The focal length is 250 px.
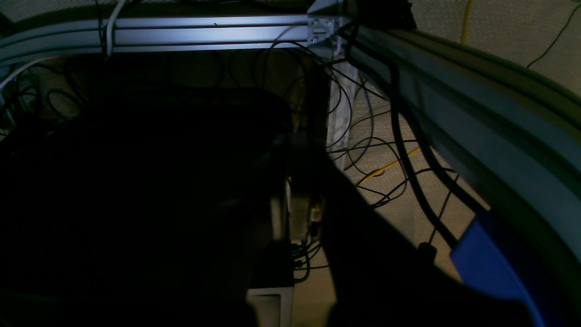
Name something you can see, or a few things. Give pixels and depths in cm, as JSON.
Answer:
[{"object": "aluminium frame rail", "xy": [204, 32], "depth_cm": 46.6}]

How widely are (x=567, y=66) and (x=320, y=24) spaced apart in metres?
0.734

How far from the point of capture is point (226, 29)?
46.6cm

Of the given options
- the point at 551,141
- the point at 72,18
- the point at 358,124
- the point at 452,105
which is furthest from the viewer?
the point at 358,124

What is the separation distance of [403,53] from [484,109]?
106 mm

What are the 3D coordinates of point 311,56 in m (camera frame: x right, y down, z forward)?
(0.034, -0.230, 0.515)

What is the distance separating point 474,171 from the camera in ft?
0.540

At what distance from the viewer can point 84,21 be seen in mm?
442

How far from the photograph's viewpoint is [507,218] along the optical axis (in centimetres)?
14.4

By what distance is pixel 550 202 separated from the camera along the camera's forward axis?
0.124 m

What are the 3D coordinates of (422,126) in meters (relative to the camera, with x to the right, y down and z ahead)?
(0.107, -0.034, 0.207)

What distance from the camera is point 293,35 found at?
1.555ft

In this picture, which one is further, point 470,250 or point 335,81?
point 335,81

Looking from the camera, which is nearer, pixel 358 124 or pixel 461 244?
pixel 461 244

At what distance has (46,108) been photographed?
1.909ft

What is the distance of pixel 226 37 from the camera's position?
473 millimetres

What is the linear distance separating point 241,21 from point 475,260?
49.6 centimetres

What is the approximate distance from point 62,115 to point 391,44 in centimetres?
75.8
